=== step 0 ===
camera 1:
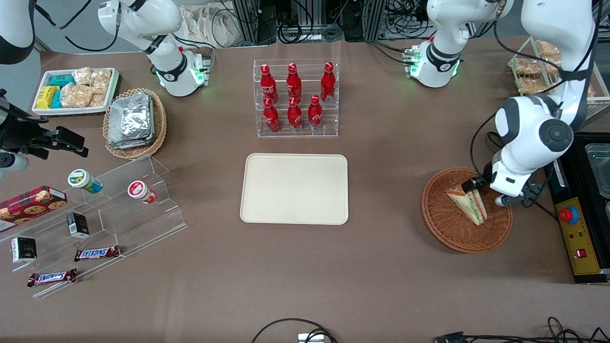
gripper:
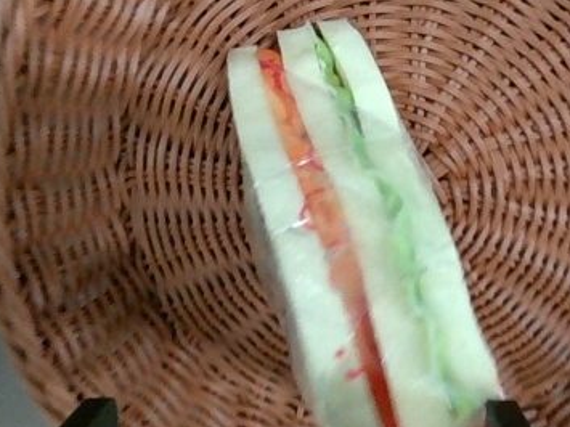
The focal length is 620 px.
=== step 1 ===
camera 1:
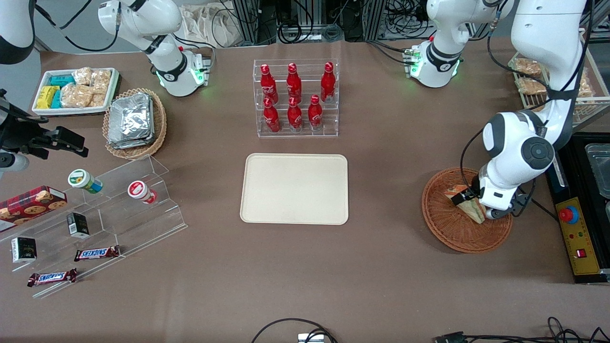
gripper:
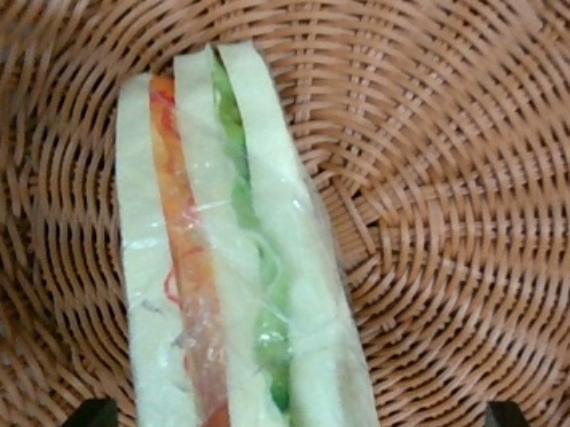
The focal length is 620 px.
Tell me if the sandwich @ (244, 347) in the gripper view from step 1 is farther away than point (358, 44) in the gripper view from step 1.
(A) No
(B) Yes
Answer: (A)
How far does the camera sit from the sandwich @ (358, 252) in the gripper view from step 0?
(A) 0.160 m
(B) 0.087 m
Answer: (A)
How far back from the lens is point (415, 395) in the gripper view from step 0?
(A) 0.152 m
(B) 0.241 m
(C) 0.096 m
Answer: (A)
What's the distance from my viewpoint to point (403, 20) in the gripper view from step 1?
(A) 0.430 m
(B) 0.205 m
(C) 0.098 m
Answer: (B)
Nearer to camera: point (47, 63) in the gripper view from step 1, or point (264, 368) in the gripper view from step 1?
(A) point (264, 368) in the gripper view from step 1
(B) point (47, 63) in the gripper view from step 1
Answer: (A)
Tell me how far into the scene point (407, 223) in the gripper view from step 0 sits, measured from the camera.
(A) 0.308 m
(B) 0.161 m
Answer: (B)
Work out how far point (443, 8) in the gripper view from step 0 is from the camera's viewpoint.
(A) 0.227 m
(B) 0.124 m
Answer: (A)
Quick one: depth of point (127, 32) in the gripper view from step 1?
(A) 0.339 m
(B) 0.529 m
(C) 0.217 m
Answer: (C)
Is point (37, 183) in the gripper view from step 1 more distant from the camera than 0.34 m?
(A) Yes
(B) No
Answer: (B)
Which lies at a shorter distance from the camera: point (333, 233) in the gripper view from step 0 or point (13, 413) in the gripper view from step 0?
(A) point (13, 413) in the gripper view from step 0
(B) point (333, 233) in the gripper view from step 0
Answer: (B)
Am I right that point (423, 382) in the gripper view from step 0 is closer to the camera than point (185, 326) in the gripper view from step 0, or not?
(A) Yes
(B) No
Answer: (A)
